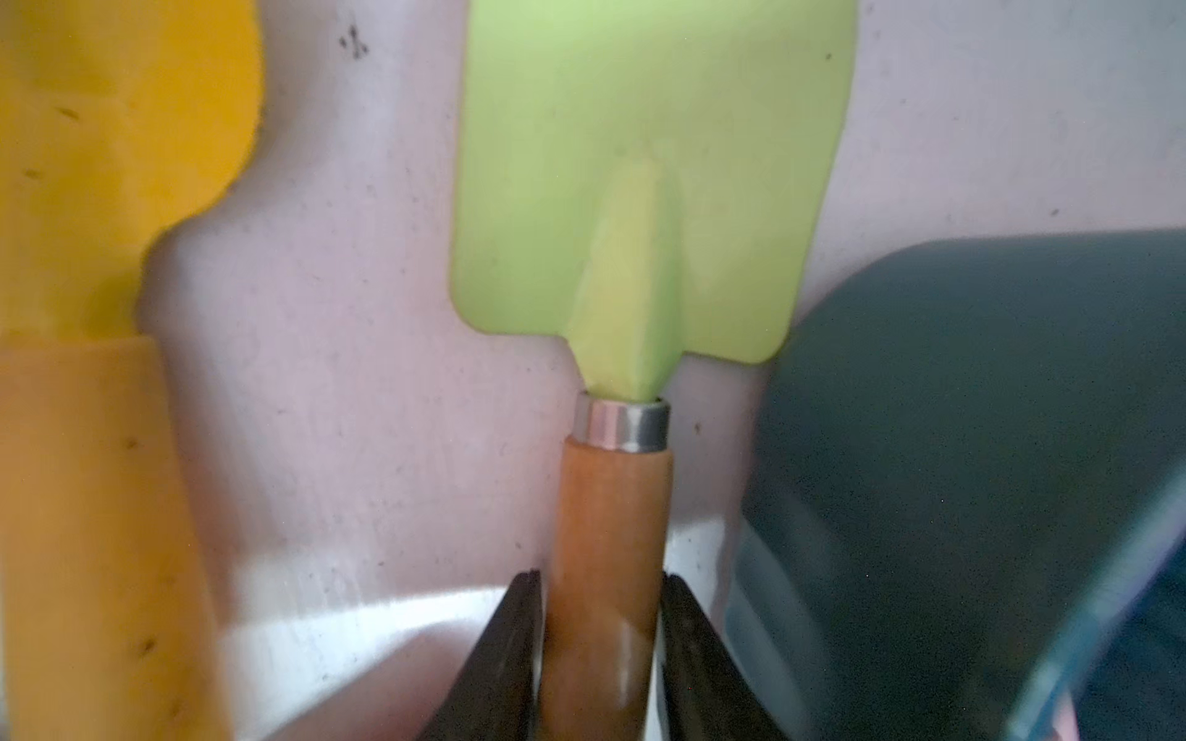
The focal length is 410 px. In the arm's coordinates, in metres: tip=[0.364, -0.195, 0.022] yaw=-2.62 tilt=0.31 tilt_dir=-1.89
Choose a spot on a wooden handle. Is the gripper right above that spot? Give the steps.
Wooden handle: at (615, 487)
Spot straight below the gripper: (594, 599)
Error right in the picture ≈ 0.000 m
Error up in the picture ≈ 0.034 m
Picture right, in the arm's axes = (cos(yaw), sin(yaw)) = (cos(-2.62), sin(-2.62)) = (-0.867, -0.498)
Picture up, in the arm's axes = (-sin(yaw), cos(yaw)) = (0.498, -0.867)
Move = error right * picture right + error up * picture up = 0.000 * (-0.867, -0.498) + 0.034 * (0.498, -0.867) = (0.017, -0.029) m
Target = tip + move = (0.364, -0.195) + (0.017, -0.029) = (0.381, -0.224) m
Distance to move = sqrt(0.017^2 + (-0.029)^2) = 0.034 m
Lined up (within 0.02 m)? 0.034 >= 0.02, so no
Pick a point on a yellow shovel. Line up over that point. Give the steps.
Yellow shovel: at (130, 81)
Spot straight below the gripper: (594, 599)
Error right in the picture ≈ -0.067 m
Error up in the picture ≈ 0.095 m
Picture right, in the arm's axes = (cos(yaw), sin(yaw)) = (cos(-2.62), sin(-2.62)) = (-0.867, -0.498)
Picture up, in the arm's axes = (-sin(yaw), cos(yaw)) = (0.498, -0.867)
Move = error right * picture right + error up * picture up = -0.067 * (-0.867, -0.498) + 0.095 * (0.498, -0.867) = (0.105, -0.049) m
Target = tip + move = (0.364, -0.195) + (0.105, -0.049) = (0.469, -0.244) m
Distance to move = sqrt(0.105^2 + (-0.049)^2) = 0.116 m
Lined up before moving (within 0.02 m)? 0.116 >= 0.02, so no
